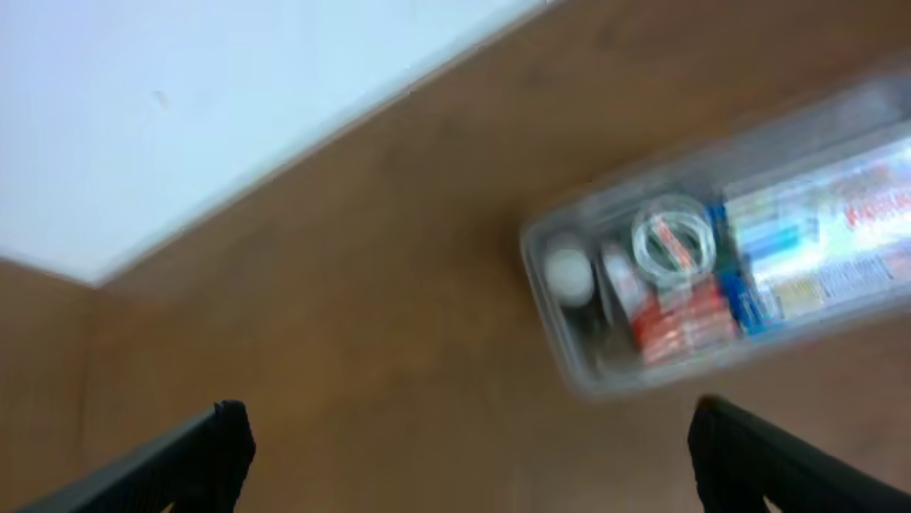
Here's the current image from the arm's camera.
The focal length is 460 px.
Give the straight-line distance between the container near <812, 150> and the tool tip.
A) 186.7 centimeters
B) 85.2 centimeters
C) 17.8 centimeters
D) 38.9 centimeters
D
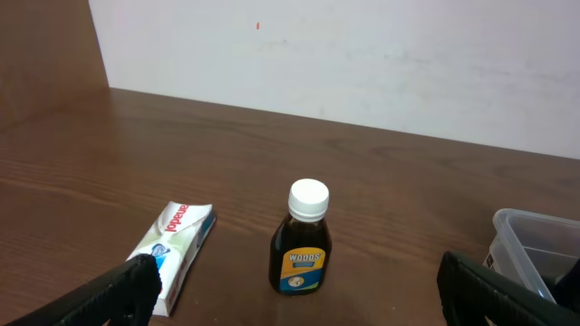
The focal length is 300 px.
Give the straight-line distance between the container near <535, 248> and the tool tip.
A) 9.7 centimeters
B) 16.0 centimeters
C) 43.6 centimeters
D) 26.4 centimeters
D
